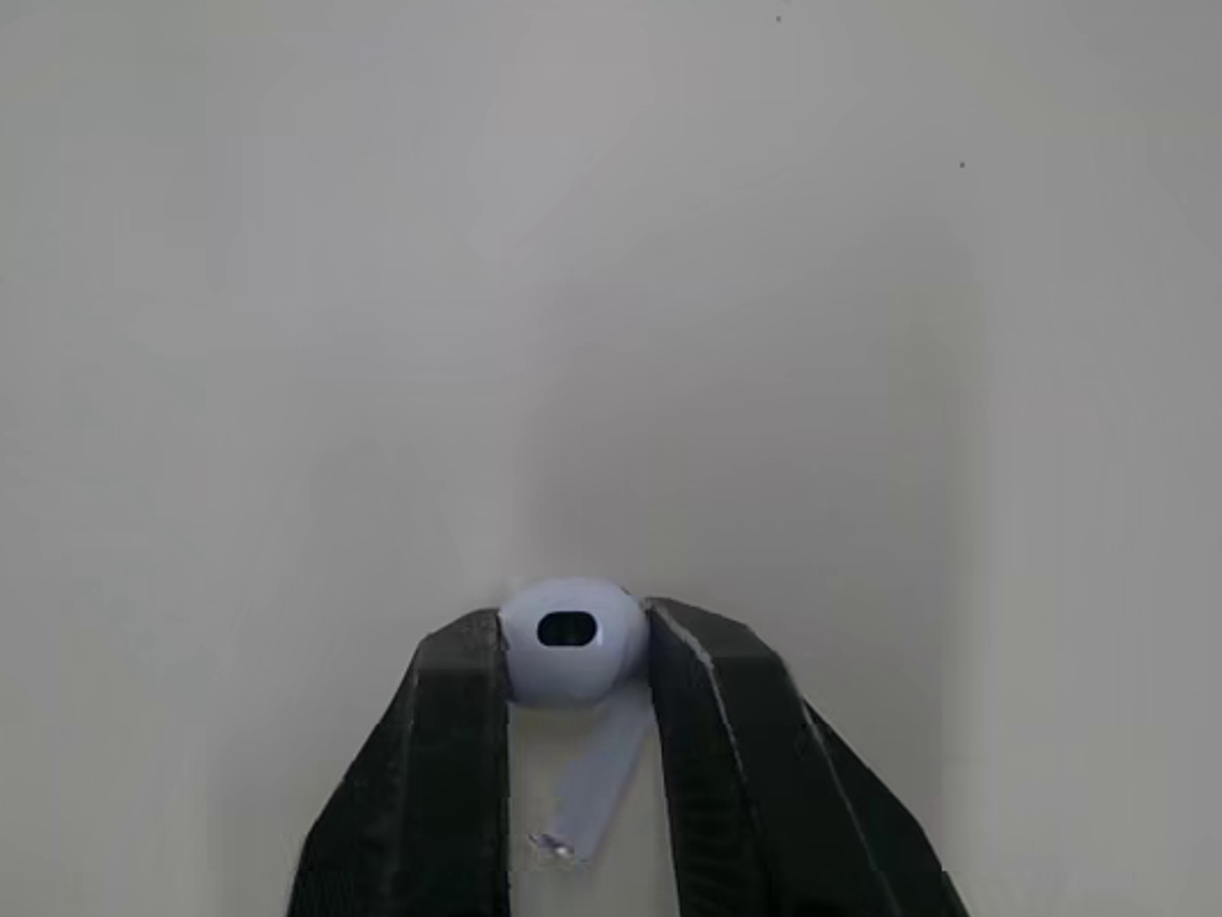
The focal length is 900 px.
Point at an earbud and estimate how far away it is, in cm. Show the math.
Location: (575, 630)
Edge pixels: (571, 580), (580, 707)
Size in pixels = sqrt((580 - 571)**2 + (707 - 580)**2) = 127 px
Real size ~ 1.3 cm
Distance = focal length * real size / size in pixels = 900 * 1.3 / 127 = 9.2 cm
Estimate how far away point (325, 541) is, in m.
0.103
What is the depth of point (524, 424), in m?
0.103
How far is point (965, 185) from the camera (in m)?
0.101
